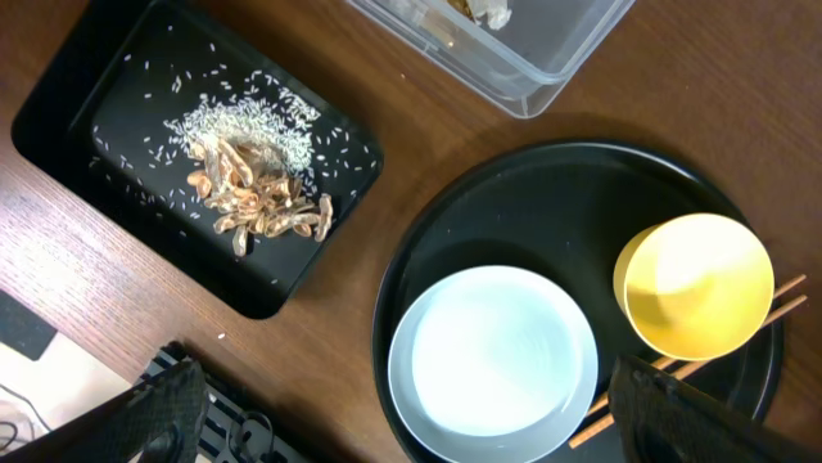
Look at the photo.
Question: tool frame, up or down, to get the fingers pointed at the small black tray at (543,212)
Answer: Down.

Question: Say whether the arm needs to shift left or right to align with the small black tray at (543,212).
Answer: Right.

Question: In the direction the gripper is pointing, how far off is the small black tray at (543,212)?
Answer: Approximately 28.0 cm.

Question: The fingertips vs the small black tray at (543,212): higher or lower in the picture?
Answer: Lower.

